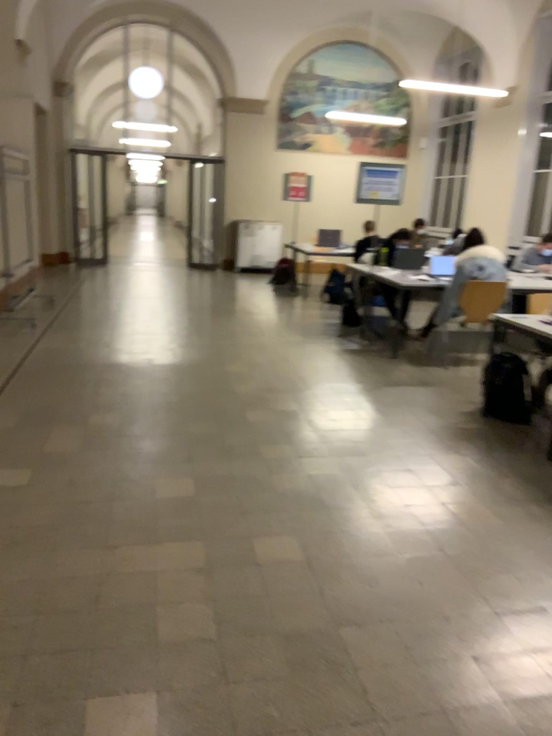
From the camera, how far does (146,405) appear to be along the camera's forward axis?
160 inches

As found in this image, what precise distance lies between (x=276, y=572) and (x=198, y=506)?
60cm

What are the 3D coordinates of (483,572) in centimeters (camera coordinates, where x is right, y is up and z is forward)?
(83, -85, 246)

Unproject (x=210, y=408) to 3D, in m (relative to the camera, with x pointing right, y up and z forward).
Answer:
(-0.43, -0.32, 4.09)

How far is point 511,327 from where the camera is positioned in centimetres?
430

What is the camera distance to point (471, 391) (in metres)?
4.85

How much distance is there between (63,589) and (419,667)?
48.9 inches

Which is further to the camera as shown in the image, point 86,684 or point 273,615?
point 273,615

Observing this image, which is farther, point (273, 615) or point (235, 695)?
point (273, 615)

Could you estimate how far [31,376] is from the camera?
14.8 ft

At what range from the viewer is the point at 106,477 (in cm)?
305

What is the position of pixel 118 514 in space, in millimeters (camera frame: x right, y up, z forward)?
(-691, -681, 2711)

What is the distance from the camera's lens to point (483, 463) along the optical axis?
11.6 ft

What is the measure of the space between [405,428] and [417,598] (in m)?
1.80

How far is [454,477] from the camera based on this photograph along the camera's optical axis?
3311mm

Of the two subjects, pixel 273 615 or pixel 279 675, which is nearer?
pixel 279 675

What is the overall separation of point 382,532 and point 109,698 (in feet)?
4.51

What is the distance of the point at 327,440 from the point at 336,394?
910 mm

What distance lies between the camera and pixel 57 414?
3.84m

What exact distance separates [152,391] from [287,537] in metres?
2.03

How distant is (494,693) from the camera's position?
1.85m
